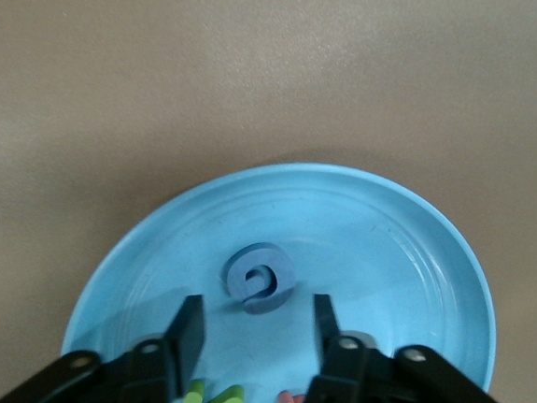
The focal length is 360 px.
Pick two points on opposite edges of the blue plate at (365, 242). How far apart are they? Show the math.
Actual size ≈ 17.0 cm
Opposite edges: (80, 297), (480, 269)
Apparent size = sqrt((480 - 80)^2 + (297 - 269)^2) = 401 px
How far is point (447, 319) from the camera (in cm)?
18.2
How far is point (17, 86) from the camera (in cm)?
14.9
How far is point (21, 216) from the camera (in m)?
0.158
